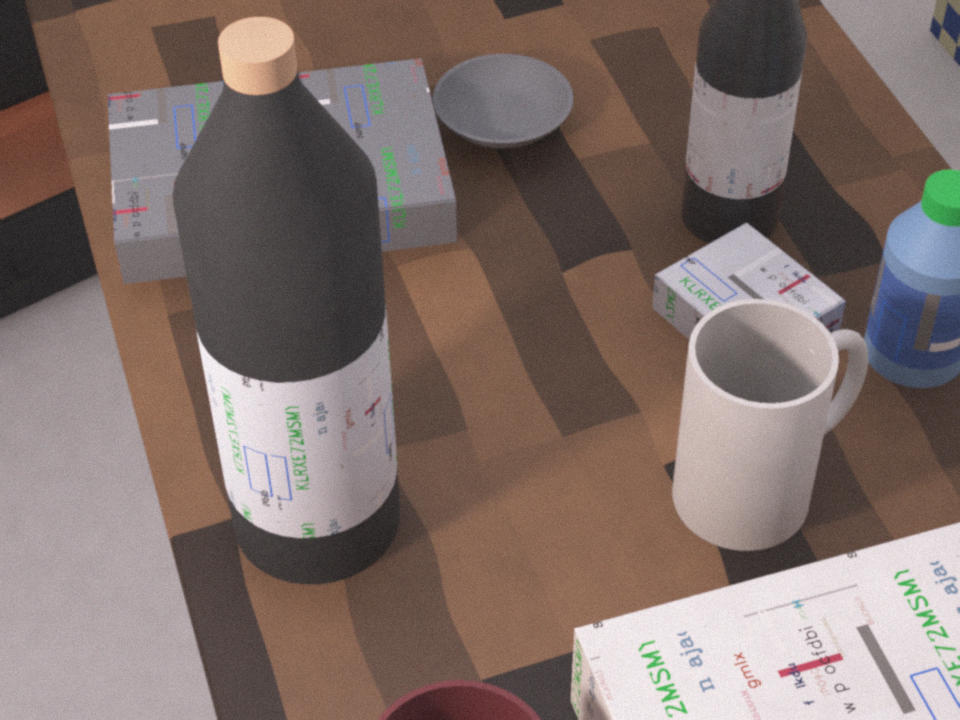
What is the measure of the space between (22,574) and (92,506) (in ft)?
0.363

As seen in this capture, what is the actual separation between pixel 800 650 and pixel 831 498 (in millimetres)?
156

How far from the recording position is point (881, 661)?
2.592 feet

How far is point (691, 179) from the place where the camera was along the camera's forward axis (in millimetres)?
1047

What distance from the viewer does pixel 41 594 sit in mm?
1873

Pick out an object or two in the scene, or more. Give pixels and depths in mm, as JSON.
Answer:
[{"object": "mug", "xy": [755, 445], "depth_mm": 848}, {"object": "bowl", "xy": [503, 100], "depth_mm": 1154}]

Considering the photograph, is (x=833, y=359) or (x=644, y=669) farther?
(x=833, y=359)

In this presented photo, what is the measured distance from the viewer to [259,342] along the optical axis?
2.515 feet

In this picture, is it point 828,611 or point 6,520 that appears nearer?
point 828,611

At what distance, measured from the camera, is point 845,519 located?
92.4 cm

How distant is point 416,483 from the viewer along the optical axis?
94.3 centimetres

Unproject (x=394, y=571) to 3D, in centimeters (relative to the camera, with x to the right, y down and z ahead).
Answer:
(-4.4, 10.9, 90.4)

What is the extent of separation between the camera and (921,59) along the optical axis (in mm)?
2476

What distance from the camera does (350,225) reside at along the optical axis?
2.422 feet

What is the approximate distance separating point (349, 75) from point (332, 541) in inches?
14.57

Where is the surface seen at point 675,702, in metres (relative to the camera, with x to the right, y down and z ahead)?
(0.086, 0.152, 0.777)

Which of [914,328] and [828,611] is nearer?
[828,611]

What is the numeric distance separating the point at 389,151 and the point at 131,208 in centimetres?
15.9
